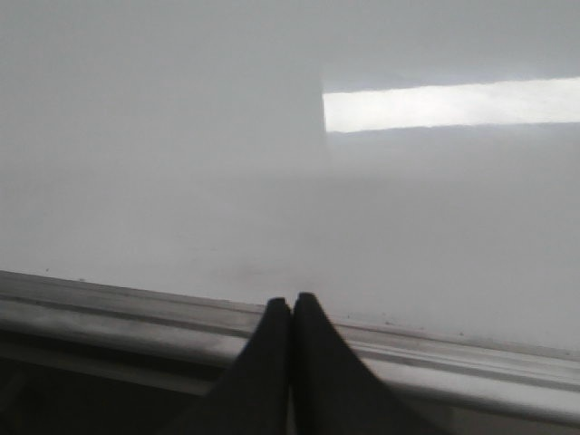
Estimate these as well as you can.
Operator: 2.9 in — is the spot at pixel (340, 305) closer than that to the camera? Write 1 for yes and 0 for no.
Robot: 0
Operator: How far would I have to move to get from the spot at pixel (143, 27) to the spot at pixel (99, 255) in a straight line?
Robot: Around 4.3 in.
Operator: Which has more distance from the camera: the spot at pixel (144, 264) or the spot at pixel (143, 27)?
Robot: The spot at pixel (143, 27).
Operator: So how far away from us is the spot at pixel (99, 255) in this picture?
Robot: Around 7.4 in.
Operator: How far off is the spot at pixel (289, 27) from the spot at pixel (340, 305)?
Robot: Around 4.9 in.
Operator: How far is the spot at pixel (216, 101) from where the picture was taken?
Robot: Around 7.8 in.
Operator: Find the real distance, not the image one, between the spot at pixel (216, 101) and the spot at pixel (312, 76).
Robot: Around 1.7 in.
